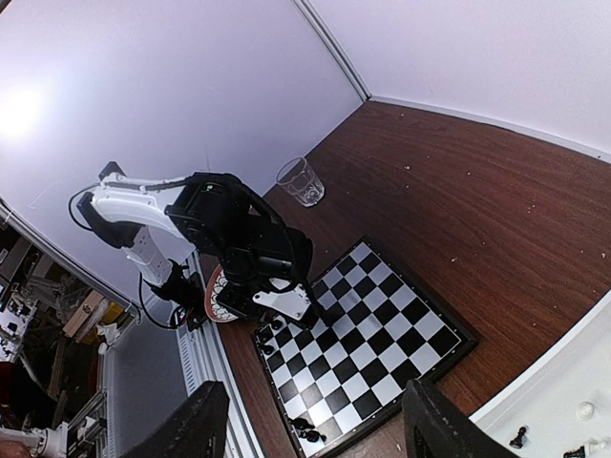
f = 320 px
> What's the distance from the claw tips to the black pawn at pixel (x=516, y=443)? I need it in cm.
Around 31.5 centimeters to the black pawn at pixel (x=516, y=443).
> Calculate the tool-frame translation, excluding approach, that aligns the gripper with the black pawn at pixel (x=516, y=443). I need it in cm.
In the tool frame, pointing the fingers straight at the black pawn at pixel (x=516, y=443) calls for a shift of 21.6 centimeters to the right and 21.9 centimeters down.
